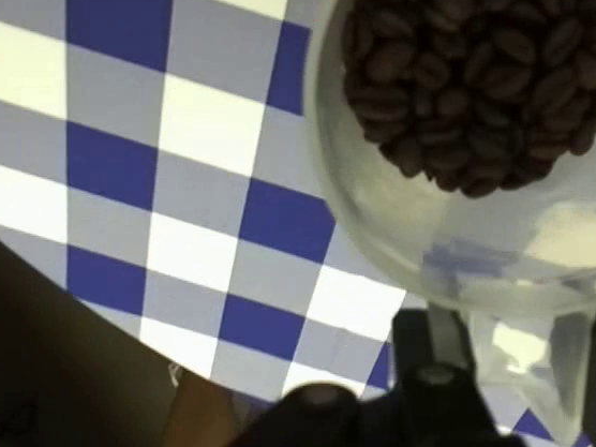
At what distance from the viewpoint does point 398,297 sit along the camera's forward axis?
1.300 ft

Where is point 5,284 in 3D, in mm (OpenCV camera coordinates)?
(-571, 122, 1599)

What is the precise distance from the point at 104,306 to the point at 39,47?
16.1 centimetres

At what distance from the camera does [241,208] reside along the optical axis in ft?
1.251

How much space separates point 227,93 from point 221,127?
0.018 metres

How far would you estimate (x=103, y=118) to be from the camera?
365 mm

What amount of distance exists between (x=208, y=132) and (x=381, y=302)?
124 millimetres

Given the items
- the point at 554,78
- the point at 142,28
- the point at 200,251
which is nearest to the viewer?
the point at 554,78

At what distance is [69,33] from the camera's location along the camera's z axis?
1.116 ft

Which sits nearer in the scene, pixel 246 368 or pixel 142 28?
pixel 142 28

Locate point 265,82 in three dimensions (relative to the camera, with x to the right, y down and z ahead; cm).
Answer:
(-1.3, -5.9, 33.3)

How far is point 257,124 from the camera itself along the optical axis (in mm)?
348

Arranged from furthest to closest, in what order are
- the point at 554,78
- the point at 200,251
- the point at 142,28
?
the point at 200,251
the point at 142,28
the point at 554,78

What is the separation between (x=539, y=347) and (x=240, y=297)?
273 mm

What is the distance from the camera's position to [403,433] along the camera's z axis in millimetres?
118

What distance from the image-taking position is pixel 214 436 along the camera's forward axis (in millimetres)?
1147

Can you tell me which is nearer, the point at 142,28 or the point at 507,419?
the point at 142,28

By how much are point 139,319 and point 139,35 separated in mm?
180

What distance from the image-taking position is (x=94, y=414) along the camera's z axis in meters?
1.824

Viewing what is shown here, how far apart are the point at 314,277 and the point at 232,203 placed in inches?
2.27

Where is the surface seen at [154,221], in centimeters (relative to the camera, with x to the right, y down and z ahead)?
(-7.1, -0.1, 40.0)

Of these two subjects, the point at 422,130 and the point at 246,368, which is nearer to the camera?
the point at 422,130

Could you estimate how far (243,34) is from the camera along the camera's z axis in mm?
321
